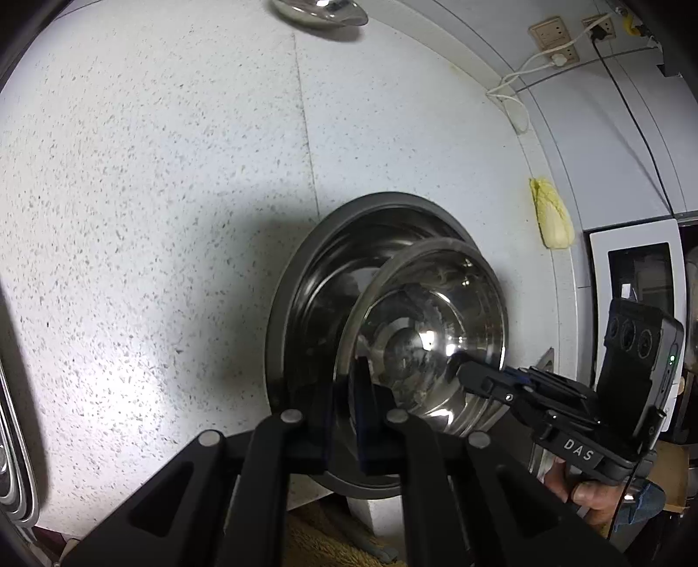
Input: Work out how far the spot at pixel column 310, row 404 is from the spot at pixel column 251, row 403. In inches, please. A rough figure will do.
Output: approximately 2 in
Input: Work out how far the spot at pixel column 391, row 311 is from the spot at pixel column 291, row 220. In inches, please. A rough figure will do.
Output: approximately 3 in
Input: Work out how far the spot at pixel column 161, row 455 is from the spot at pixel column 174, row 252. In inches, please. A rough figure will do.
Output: approximately 4 in
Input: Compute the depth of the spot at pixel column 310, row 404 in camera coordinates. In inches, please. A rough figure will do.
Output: approximately 3 in
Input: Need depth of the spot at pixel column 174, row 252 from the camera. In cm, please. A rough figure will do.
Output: approximately 11 cm
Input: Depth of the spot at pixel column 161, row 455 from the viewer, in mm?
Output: approximately 92 mm
